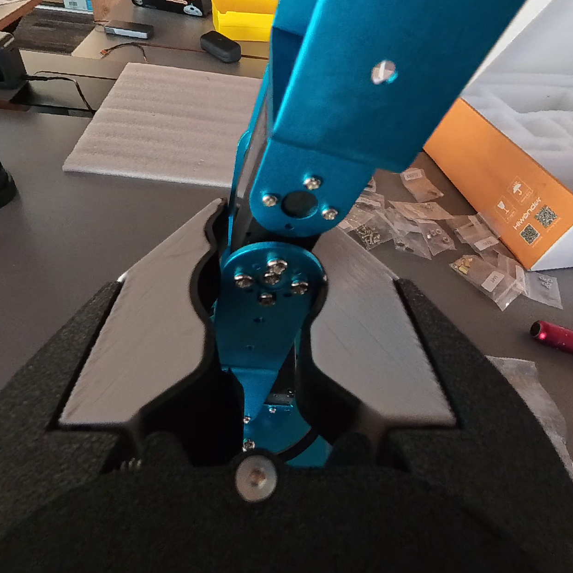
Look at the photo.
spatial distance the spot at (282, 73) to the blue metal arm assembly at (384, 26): 0.033 metres
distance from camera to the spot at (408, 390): 0.072 metres
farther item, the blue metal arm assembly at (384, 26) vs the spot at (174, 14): the spot at (174, 14)
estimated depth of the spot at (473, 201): 0.445 metres
